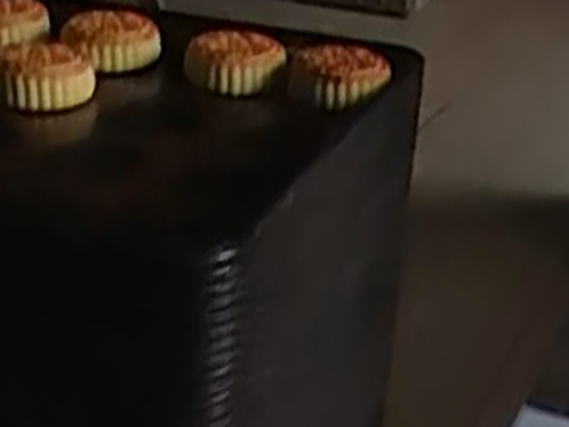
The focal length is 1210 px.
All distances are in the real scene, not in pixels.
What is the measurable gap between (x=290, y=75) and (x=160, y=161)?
0.514 feet

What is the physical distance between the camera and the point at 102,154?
2.737ft

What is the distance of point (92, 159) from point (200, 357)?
0.744 ft

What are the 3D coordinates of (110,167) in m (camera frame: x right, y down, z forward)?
(-0.115, -0.030, 0.810)

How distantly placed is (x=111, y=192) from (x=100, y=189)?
15 mm

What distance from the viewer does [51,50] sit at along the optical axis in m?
0.926

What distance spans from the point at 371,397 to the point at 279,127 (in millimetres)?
375

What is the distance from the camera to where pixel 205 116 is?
0.886 m

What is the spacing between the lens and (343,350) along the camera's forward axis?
107.6cm

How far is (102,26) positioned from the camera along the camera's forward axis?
3.251 feet

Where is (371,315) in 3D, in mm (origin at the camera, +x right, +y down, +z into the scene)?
(77, 89, 1059)

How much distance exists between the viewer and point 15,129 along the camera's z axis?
2.817 ft

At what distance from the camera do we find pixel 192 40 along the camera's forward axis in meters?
0.953

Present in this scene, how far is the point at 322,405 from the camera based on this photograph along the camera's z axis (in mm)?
1096

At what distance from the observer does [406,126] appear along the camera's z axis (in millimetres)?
915

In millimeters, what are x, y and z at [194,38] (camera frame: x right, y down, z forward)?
(-69, -134, 950)
